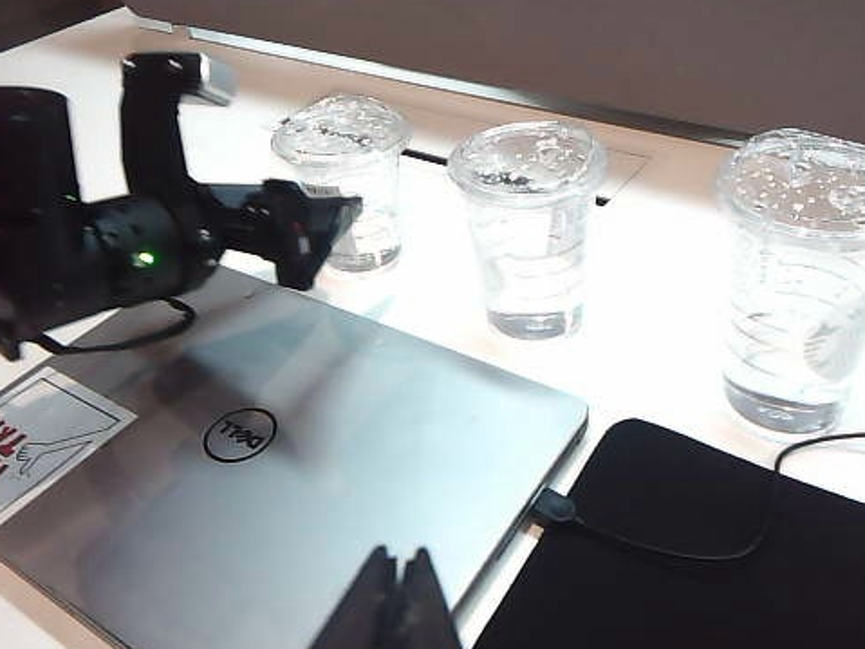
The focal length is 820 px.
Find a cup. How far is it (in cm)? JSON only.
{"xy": [822, 210], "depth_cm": 38.1}
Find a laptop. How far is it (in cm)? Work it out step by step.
Pixel: (228, 465)
Edge pixels: (105, 635), (341, 311)
Size in pixels = √((341 − 105)² + (635 − 311)²) = 401 px
Physical size ≈ 23.1 cm
Depth = focal length × physical size / size in pixels = 820 × 23.1 / 401 = 47.2 cm
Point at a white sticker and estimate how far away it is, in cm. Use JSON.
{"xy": [40, 429], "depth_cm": 47.9}
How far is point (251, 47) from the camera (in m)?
1.03
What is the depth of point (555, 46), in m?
0.78
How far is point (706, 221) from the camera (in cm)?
64.3
